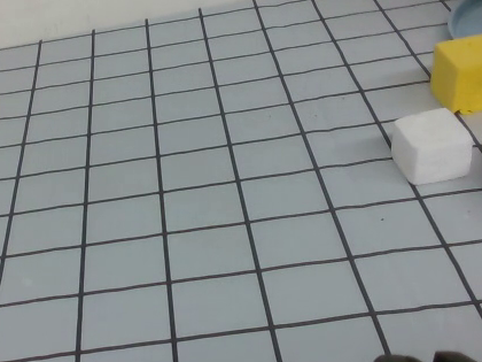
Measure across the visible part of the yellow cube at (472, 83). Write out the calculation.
Real size ~ 4.8 cm
Opposite edges: (472, 36), (472, 112)
Size in pixels = 112 - 36 = 76 px
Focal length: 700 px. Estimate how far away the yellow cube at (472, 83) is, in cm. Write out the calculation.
Distance from the camera = focal length * real size / size in pixels = 700 * 4.8 / 76 = 44.2 cm
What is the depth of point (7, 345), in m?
0.338
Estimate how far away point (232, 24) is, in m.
0.591
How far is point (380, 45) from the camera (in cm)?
52.5
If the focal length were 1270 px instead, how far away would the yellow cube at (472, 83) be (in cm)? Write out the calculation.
Distance from the camera = focal length * real size / size in pixels = 1270 * 4.8 / 76 = 80.2 cm
